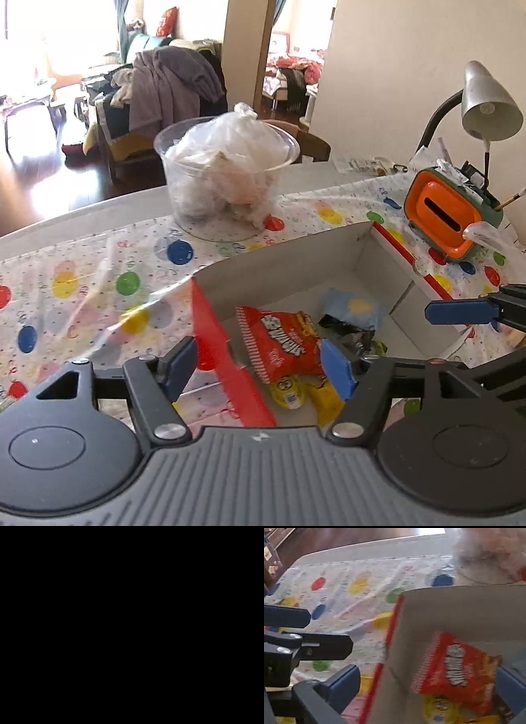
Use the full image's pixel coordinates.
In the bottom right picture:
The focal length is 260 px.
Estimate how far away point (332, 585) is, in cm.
60.2
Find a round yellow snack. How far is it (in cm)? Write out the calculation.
Pixel: (440, 711)
Edges: (422, 712), (458, 712)
Size in pixels = 458 - 422 = 36 px
True size ~ 4.6 cm
Depth = focal length * true size / size in pixels = 260 * 4.6 / 36 = 33.2 cm
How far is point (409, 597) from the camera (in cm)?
36.4
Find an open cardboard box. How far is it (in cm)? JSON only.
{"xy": [504, 612], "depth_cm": 35.8}
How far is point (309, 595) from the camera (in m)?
0.595
